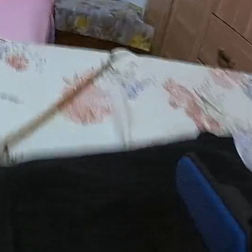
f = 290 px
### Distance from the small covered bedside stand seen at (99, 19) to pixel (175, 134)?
approx. 119.5 cm

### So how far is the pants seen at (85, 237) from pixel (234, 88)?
approx. 47.3 cm

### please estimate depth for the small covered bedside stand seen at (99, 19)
approx. 143.1 cm

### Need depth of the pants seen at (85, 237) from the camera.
approx. 18.9 cm

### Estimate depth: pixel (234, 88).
approx. 56.1 cm

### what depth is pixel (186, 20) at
approx. 130.8 cm

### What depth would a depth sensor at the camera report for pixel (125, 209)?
approx. 21.0 cm

